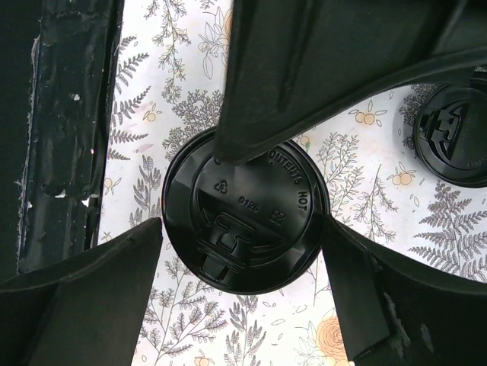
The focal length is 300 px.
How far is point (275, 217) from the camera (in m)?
0.145
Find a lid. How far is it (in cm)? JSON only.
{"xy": [244, 224], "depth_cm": 14.7}
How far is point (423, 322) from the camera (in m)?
0.065
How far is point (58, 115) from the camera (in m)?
0.279
